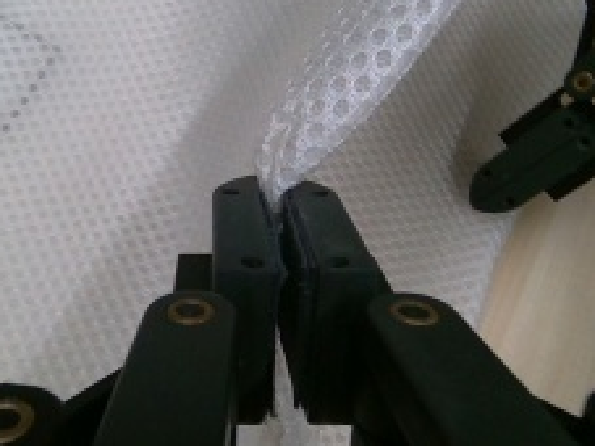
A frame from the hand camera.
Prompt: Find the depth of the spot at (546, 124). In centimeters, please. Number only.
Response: 16.9

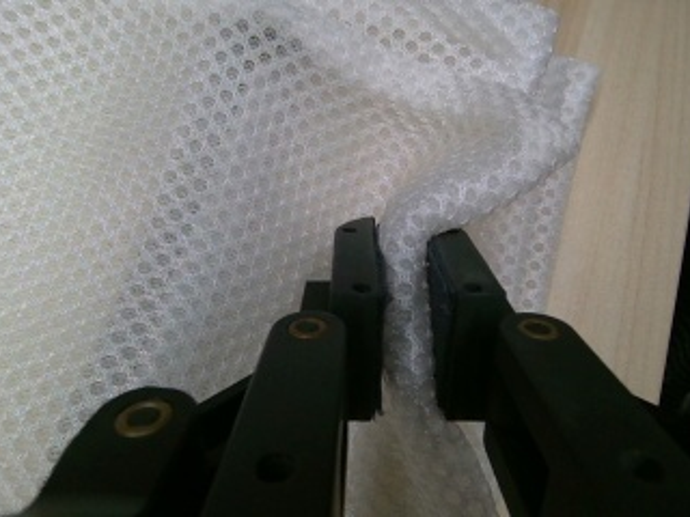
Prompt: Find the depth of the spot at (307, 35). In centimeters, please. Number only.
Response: 10.9

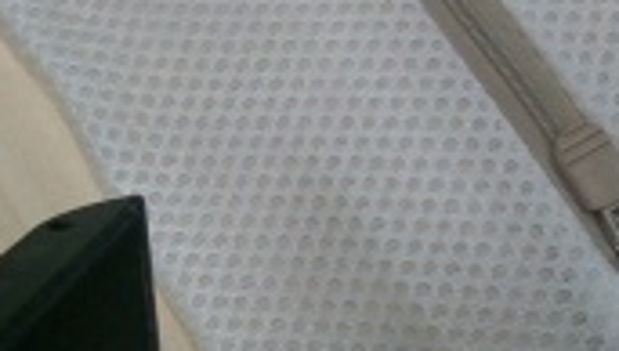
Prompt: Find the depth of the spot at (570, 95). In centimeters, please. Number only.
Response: 14.9

